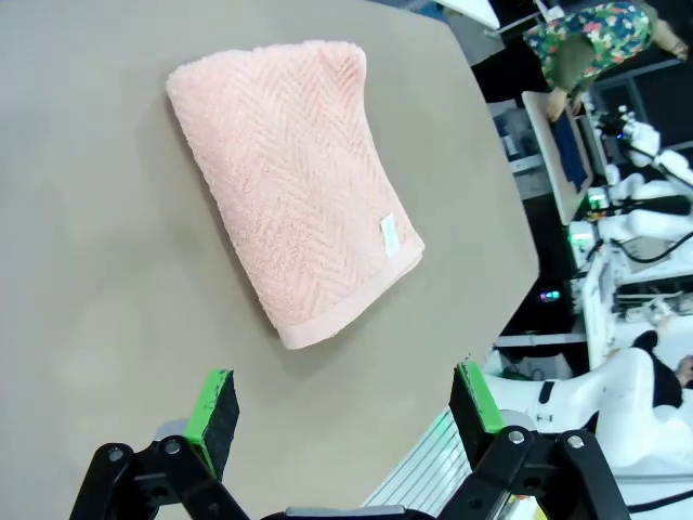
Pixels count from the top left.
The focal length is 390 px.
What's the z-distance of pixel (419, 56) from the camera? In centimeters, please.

About 59.7 cm.

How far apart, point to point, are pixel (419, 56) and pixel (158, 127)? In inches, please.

About 19.1 in.

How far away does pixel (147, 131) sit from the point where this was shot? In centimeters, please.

About 27.8 cm.

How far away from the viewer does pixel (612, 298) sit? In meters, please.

About 2.106 m.

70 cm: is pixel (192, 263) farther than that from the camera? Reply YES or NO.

NO.

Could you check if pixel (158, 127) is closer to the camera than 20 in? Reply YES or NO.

YES.

